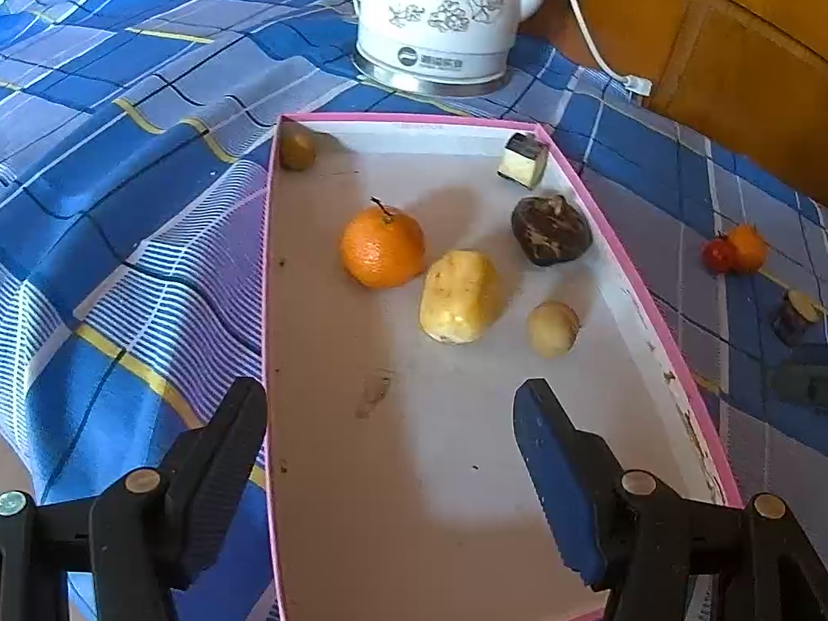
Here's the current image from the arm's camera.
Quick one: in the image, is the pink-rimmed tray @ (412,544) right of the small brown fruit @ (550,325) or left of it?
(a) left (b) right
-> a
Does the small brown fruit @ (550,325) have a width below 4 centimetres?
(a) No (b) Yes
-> b
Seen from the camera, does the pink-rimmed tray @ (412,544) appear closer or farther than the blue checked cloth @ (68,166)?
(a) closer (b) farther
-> a
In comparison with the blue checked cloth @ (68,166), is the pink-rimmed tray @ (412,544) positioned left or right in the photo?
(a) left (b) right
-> b
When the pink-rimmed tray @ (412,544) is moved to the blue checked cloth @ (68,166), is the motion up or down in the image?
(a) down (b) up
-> b
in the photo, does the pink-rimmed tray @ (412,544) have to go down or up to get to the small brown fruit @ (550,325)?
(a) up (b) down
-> a
